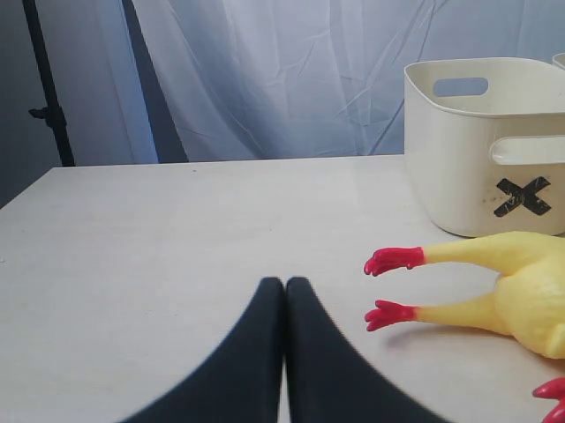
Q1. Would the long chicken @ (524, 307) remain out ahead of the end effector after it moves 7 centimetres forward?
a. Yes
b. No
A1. a.

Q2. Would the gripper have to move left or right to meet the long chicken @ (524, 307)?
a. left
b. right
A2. b.

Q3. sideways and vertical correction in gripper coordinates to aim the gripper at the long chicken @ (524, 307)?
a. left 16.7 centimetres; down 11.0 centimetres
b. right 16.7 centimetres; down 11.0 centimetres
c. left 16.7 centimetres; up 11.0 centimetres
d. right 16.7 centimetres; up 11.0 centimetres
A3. b.

